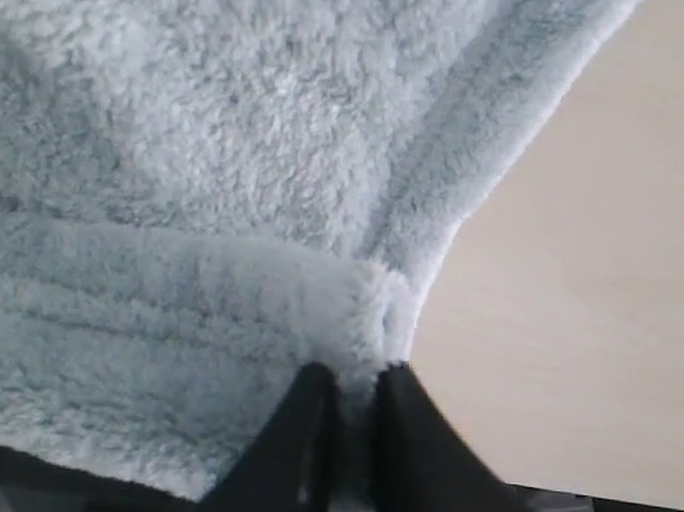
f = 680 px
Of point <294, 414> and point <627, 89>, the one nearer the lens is point <294, 414>.
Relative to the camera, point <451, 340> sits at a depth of nineteen centimetres.
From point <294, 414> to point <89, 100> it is seven centimetres.
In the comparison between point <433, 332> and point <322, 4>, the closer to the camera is point <322, 4>.
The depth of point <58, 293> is fourteen centimetres.
